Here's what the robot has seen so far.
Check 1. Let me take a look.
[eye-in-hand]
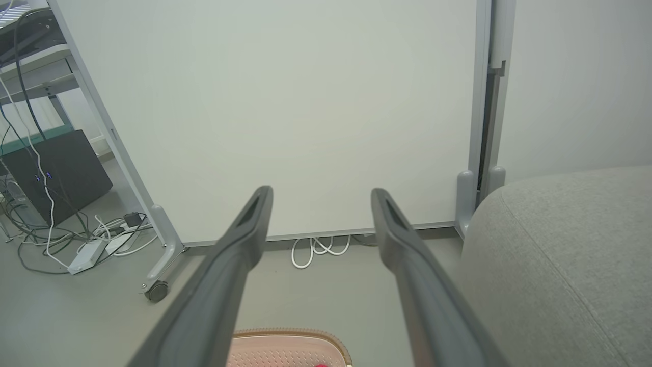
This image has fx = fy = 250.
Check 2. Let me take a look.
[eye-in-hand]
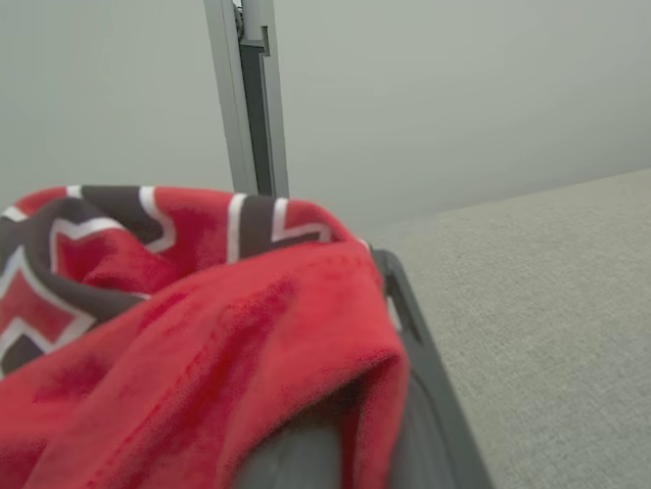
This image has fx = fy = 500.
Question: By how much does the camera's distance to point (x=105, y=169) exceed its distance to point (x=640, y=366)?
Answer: 33.5 cm more distance.

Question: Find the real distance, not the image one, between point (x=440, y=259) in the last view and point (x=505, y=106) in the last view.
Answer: That's roughly 48.6 cm.

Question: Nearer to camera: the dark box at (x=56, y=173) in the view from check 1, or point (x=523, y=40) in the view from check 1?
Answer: Point (x=523, y=40) in the view from check 1, by the look of it.

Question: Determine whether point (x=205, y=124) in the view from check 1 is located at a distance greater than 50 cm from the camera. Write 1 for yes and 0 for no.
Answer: 1

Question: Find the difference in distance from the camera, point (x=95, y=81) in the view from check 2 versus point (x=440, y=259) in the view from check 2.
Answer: Approximately 17.3 cm.

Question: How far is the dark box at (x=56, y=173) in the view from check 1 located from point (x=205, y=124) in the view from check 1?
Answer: Looks like 151.3 cm.

